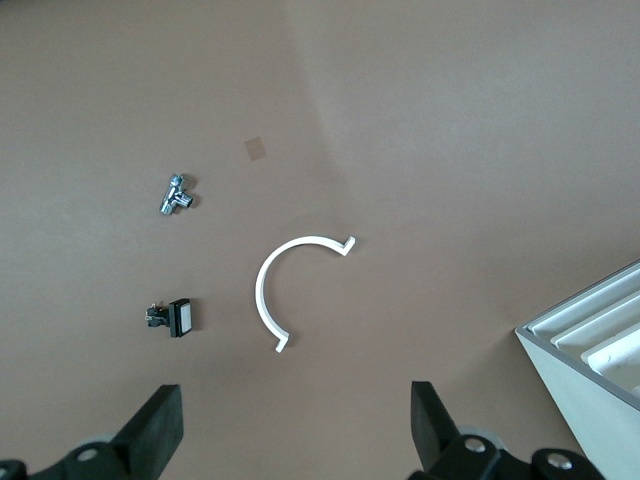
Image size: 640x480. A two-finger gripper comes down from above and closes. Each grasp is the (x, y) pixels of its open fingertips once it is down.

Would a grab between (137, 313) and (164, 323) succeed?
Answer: No

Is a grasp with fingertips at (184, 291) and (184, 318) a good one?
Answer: No

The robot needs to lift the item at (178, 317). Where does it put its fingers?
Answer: [[181, 289], [185, 340]]

